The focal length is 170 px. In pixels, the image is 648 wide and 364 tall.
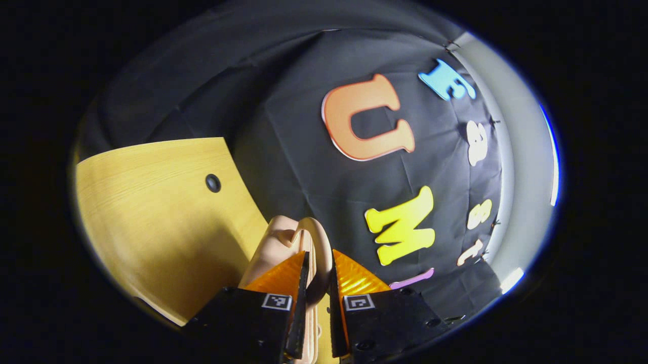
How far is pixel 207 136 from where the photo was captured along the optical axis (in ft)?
1.268

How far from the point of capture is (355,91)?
37.6 centimetres

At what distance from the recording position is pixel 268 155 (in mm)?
420

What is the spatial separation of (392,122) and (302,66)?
1.049 ft

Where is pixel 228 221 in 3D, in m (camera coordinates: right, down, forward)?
(-0.232, 0.105, 0.336)

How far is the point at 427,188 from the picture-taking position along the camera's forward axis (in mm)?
489

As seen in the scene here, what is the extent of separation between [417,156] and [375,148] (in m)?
0.161

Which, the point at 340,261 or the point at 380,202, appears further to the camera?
the point at 380,202

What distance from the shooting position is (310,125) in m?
0.401

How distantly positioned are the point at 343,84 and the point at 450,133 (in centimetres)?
43.8

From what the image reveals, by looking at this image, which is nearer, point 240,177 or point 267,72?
point 267,72

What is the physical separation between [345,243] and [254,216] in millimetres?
326

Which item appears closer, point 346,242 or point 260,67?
point 260,67

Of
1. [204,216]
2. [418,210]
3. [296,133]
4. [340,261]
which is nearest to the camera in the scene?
[340,261]

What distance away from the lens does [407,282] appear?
25.46 inches

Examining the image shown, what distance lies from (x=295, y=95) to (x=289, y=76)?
0.070m

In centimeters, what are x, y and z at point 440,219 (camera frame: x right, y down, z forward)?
(50.1, 17.5, 53.9)

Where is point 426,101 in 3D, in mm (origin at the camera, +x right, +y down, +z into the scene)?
(348, -316, 391)

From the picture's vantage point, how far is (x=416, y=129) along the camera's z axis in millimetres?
425

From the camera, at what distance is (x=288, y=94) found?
1.188 ft

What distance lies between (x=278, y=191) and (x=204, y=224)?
0.799ft

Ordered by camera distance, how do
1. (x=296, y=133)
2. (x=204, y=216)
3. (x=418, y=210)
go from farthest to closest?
(x=418, y=210)
(x=296, y=133)
(x=204, y=216)

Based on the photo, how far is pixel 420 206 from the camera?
508 mm
